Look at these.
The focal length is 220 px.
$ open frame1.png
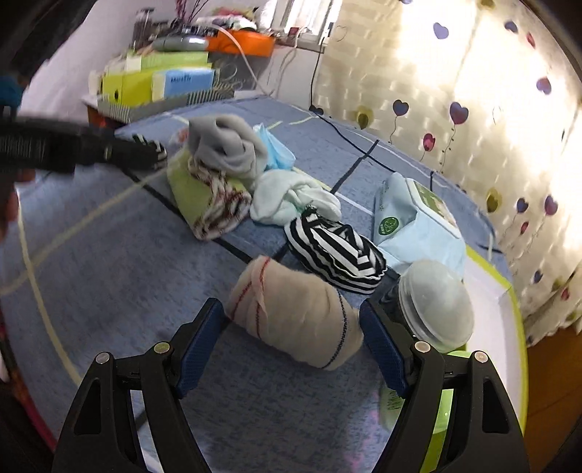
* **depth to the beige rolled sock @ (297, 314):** 0.110 m
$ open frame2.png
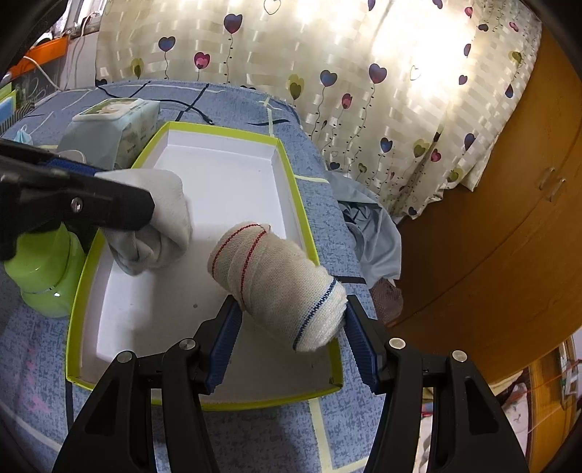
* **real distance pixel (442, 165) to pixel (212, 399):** 0.824 m
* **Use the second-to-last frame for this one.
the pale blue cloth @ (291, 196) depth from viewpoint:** 0.174 m
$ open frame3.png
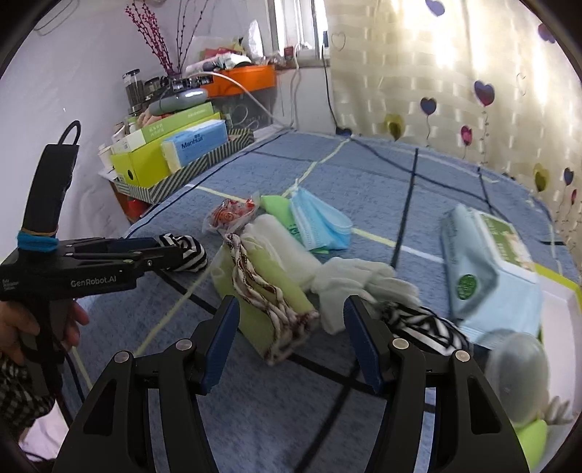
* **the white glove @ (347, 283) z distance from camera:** 0.143 m
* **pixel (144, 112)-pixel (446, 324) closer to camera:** pixel (446, 324)
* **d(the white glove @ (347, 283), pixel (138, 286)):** 0.224 m
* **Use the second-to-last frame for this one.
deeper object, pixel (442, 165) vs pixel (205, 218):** pixel (442, 165)
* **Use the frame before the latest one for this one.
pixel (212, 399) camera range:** 0.101 m
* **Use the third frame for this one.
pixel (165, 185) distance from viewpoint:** 0.356 m
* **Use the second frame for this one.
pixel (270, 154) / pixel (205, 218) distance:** 0.143 m
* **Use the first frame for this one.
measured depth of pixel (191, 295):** 0.140 m
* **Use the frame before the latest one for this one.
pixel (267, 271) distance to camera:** 0.106 m
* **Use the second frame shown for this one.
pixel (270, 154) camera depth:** 0.280 m
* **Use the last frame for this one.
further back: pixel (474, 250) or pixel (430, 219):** pixel (430, 219)
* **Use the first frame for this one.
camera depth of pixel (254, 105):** 0.455 m
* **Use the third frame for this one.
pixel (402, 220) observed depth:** 0.257 m
